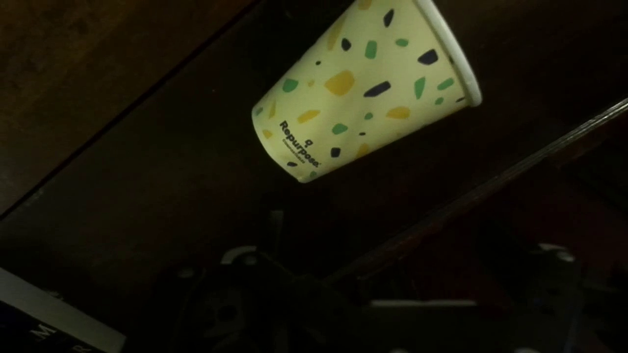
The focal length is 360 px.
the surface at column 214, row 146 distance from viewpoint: 26.4 centimeters
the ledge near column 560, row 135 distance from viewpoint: 29.5 centimeters
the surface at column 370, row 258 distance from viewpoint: 33.7 centimeters
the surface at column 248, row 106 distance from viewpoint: 25.1 centimeters
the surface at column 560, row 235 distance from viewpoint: 25.8 centimeters
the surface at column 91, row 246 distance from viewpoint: 29.9 centimeters
